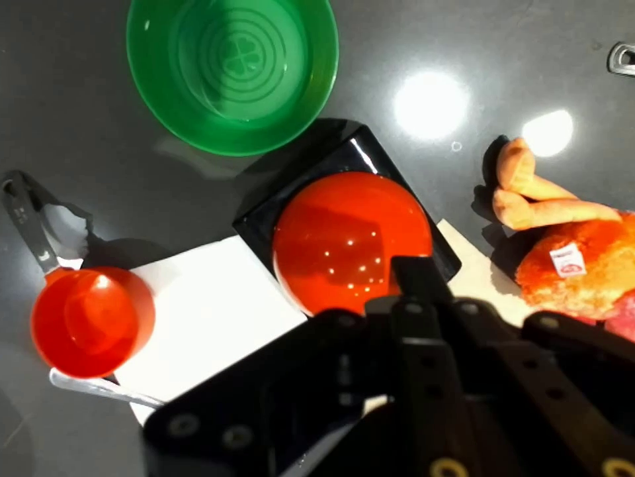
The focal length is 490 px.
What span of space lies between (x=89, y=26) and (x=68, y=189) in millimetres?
110

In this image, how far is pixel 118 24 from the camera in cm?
31.7

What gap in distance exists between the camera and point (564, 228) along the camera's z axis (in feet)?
1.078

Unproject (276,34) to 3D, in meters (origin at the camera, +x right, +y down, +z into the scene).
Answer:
(-0.026, -0.133, 0.317)

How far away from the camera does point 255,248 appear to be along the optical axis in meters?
0.286

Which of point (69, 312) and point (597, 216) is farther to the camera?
point (69, 312)

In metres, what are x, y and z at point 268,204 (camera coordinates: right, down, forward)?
(-0.027, -0.019, 0.276)

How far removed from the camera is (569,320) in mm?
119

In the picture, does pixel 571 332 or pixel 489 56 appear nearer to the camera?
pixel 571 332

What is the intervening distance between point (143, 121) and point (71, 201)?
0.256 ft

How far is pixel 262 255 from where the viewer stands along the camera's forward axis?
28.7 centimetres

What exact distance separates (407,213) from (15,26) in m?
0.276

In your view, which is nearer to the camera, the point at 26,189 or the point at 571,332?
the point at 571,332

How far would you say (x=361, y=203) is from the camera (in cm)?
25.0

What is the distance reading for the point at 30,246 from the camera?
0.328 m

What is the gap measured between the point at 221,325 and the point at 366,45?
23.1cm

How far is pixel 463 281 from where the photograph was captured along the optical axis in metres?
0.374

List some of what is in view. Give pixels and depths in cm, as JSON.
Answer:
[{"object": "dark countertop", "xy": [500, 66], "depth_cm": 33.1}]
